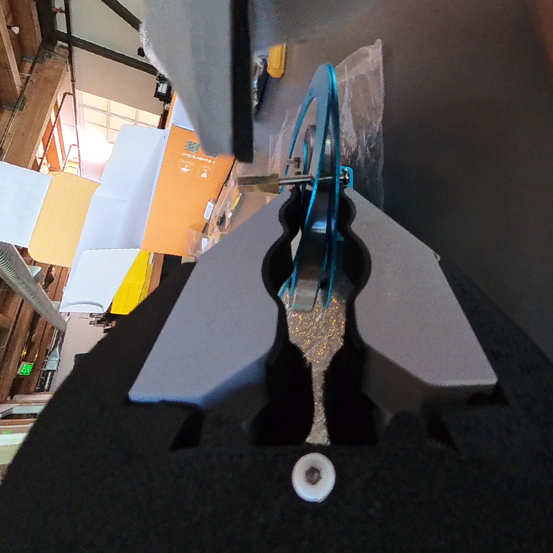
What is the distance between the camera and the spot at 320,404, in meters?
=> 0.203
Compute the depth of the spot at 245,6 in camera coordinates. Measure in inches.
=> 2.6
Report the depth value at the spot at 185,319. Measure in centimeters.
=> 8.3
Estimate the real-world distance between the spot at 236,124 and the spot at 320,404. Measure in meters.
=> 0.167
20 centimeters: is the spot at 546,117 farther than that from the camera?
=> No
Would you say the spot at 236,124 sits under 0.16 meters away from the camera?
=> Yes
